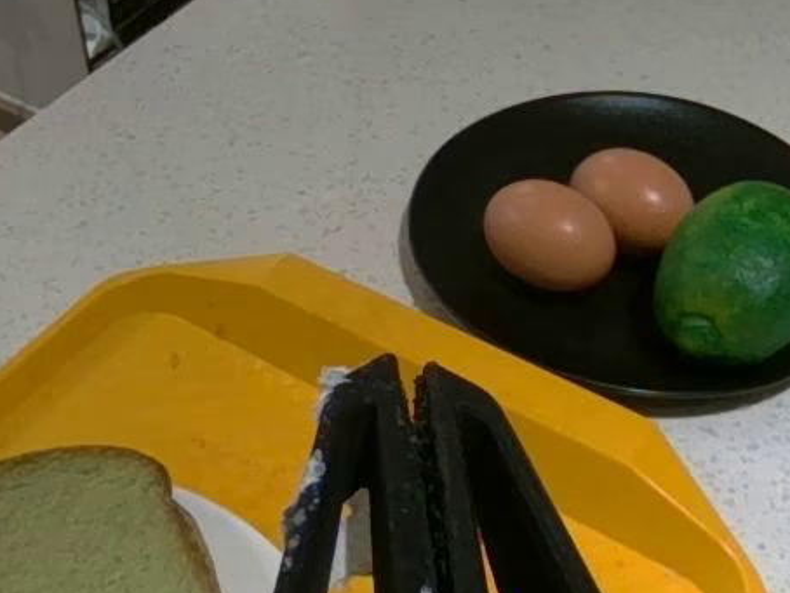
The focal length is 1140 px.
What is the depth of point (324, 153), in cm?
58.3
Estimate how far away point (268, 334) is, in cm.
48.1
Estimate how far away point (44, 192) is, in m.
0.565
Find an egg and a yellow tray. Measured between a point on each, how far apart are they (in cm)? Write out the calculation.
Egg: at (554, 246), depth ≈ 48.2 cm
Yellow tray: at (183, 359), depth ≈ 48.9 cm
Gap in the image plane ≈ 16.5 cm
Depth gap = 48.9 − 48.2 = 0.7 cm
Distance = √(gap in the image plane² + depth gap²) = √(16.5² + 0.7²) = 16.5 cm
